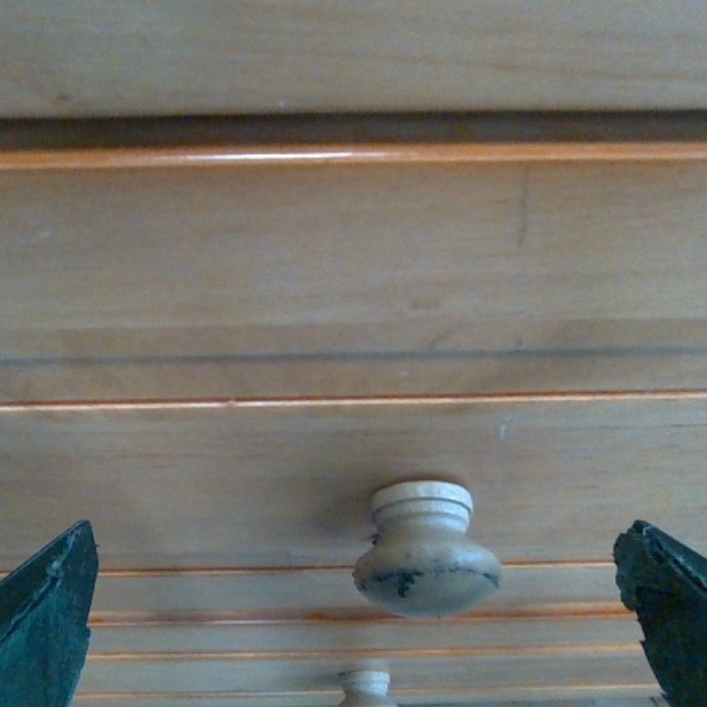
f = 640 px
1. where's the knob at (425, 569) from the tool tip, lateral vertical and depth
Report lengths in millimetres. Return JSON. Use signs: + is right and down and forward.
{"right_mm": 13, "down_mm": 5, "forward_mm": -2}
